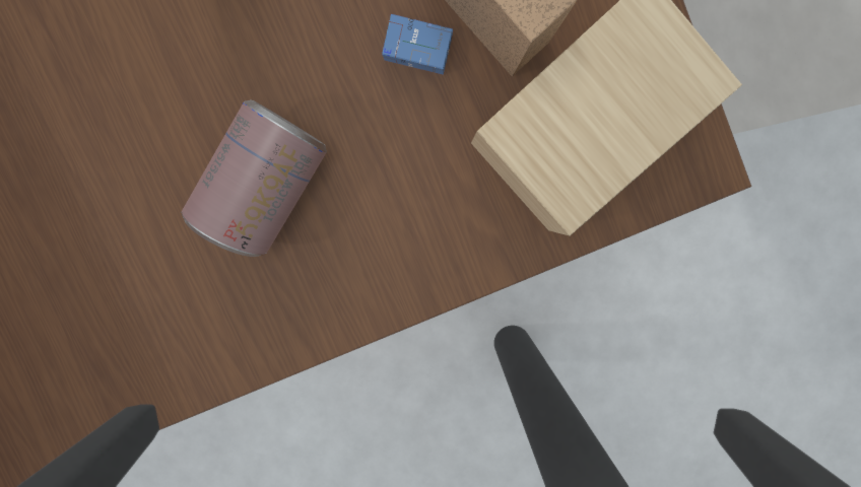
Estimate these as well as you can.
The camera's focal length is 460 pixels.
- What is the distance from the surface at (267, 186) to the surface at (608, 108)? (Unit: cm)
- 26.4 cm.
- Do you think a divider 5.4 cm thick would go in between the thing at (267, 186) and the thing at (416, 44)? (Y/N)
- Y.
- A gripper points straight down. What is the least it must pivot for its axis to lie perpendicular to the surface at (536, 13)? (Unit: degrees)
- 0°.
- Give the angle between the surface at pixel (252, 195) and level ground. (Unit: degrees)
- 25°.
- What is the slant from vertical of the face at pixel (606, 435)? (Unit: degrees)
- 90°.
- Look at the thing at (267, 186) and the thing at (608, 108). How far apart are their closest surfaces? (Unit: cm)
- 12.3 cm.
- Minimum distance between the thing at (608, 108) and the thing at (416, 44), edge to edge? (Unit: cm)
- 6.1 cm.
